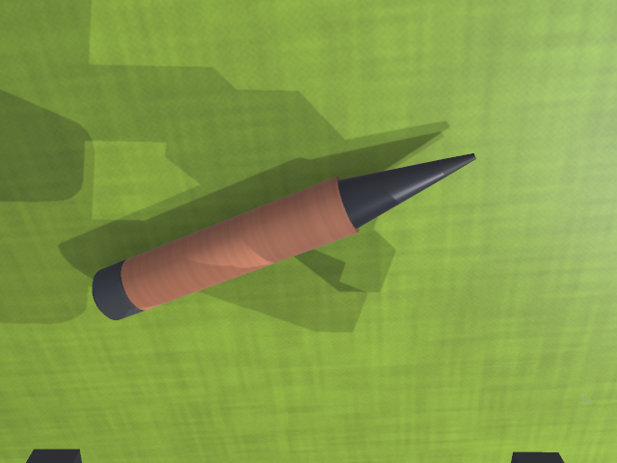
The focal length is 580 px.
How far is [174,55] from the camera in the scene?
0.356 feet

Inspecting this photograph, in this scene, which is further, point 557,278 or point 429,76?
point 557,278

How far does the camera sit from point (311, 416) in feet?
0.553

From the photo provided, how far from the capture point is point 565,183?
0.407ft

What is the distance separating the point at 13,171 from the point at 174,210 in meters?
0.035

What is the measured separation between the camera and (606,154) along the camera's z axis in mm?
120

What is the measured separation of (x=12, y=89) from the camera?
11.2 centimetres

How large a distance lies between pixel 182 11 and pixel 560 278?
0.103m

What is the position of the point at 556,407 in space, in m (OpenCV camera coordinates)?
(0.071, 0.050, 0.166)

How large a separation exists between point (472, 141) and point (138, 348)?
0.099 meters

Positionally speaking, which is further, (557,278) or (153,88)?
(557,278)

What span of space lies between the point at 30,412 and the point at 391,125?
0.437 feet

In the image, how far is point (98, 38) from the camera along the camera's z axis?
0.107 metres

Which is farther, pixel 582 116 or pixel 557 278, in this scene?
pixel 557 278

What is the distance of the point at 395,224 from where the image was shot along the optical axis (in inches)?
5.12

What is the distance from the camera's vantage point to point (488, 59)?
4.29 inches

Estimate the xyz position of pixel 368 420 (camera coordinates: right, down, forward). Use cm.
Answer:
(1.8, 5.5, 17.0)

